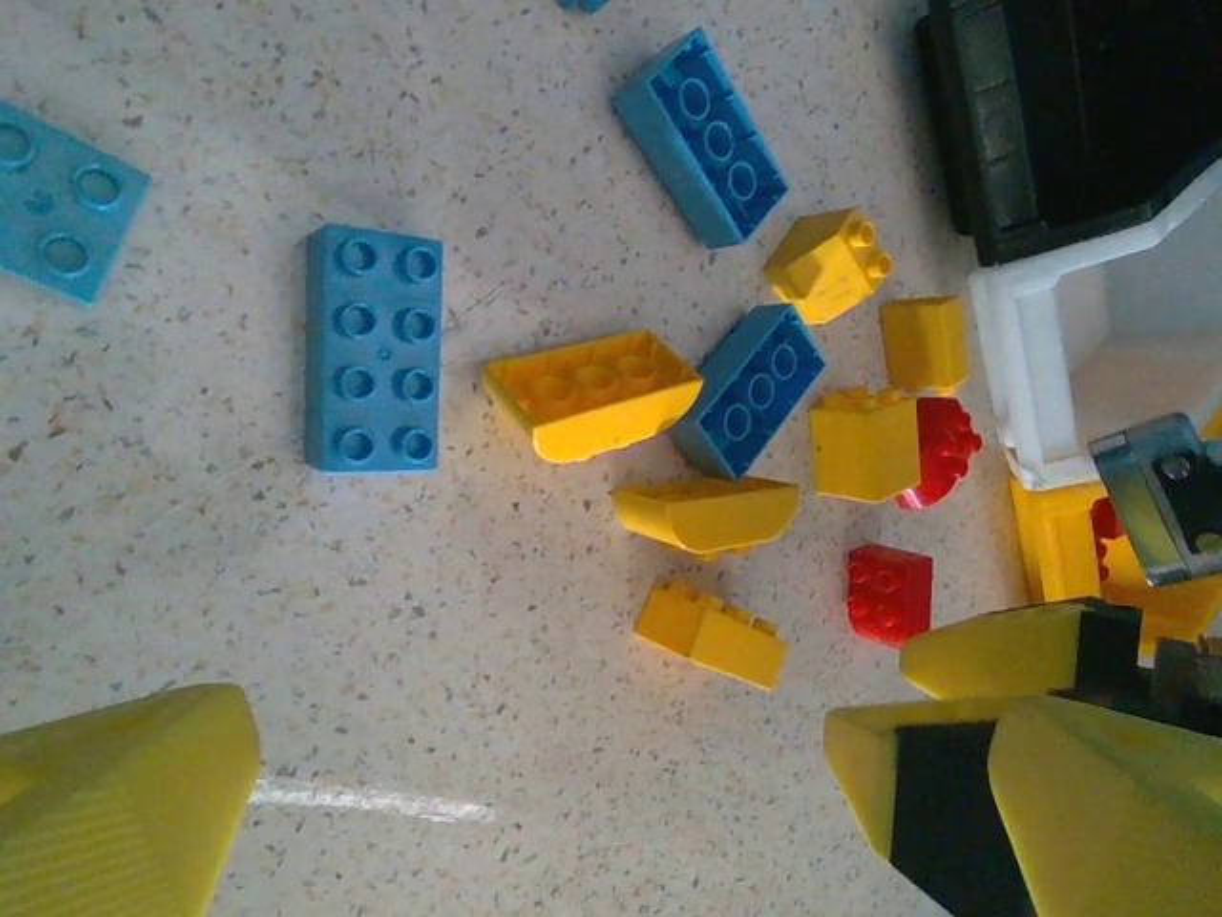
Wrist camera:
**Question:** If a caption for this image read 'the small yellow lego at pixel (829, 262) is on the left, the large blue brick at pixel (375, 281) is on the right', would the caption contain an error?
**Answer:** Yes.

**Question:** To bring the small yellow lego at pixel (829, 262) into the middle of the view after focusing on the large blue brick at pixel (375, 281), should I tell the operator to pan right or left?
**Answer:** Right.

